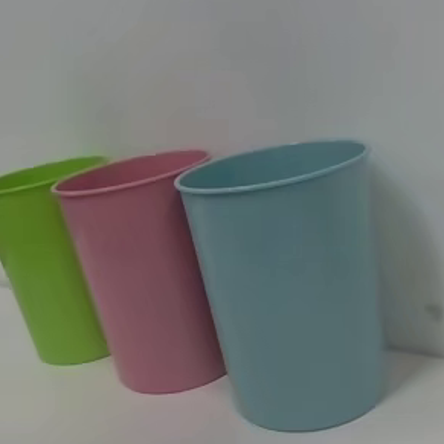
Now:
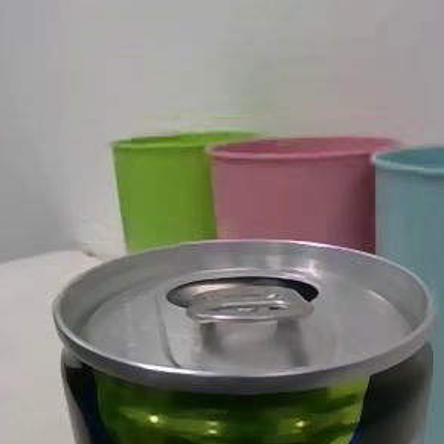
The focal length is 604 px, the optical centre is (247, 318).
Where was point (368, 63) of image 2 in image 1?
[176, 90]
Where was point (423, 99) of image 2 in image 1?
[223, 115]
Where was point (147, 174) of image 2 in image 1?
[10, 214]
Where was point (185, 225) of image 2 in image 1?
[53, 250]
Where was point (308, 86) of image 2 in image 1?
[135, 112]
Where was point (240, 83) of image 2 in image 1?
[79, 115]
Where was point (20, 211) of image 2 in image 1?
out of view
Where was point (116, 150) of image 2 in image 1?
out of view
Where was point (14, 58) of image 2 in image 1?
out of view
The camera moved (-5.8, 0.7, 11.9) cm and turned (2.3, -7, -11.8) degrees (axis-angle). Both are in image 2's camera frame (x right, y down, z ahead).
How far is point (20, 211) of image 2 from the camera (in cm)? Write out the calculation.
Same point in image 1: out of view, so can't triangulate
Depth by eye ≈ 123.6 cm
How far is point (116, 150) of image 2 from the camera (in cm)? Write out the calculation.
Same point in image 1: out of view, so can't triangulate
Depth by eye ≈ 59.0 cm
